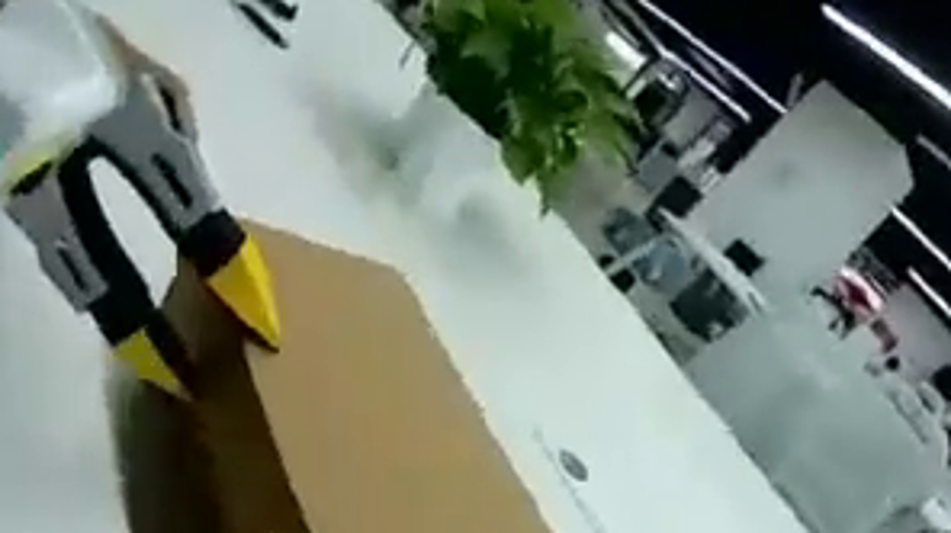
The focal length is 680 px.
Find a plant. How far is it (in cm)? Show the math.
Position in the image: (518, 65)
Edge pixels: (454, 103), (580, 21)
Apparent size = √((580 − 454)² + (103 − 21)²) = 150 px
True size ≈ 19.0 cm
Depth = focal length × true size ÷ apparent size = 680 × 19.0 ÷ 150 = 86.1 cm
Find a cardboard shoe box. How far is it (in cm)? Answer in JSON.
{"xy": [348, 454], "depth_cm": 28.5}
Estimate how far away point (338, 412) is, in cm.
30.2
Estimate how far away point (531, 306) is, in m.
0.915
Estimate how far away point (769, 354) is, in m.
1.292
